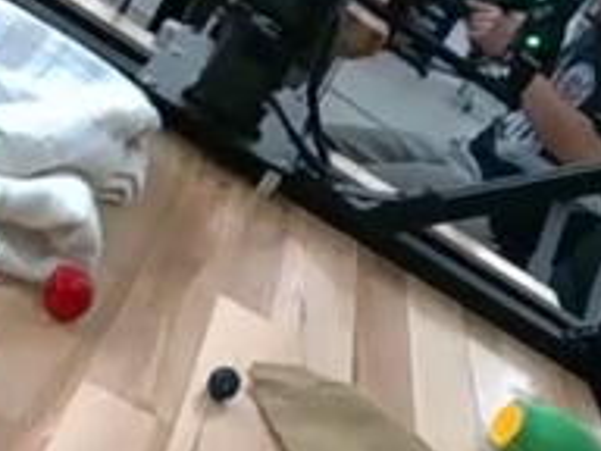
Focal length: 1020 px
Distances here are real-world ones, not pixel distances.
The spot at <236, 220> lies at a distance from the spot at <590, 411> of about thirty-one centimetres.
The spot at <480, 374> is at a depth of sixty-nine centimetres.
The spot at <514, 336> sits eighty centimetres from the camera.
Relative to the camera, the spot at <223, 286> sits at a depth of fifty-nine centimetres.
The spot at <483, 211> and the spot at <480, 374> sit about fourteen centimetres from each other.
From the spot at <514, 336> to the spot at <258, 123> it is twenty-six centimetres.
In camera coordinates, the spot at <483, 211> has a depth of seventy-eight centimetres.
The spot at <236, 220> sits sixty-eight centimetres from the camera.
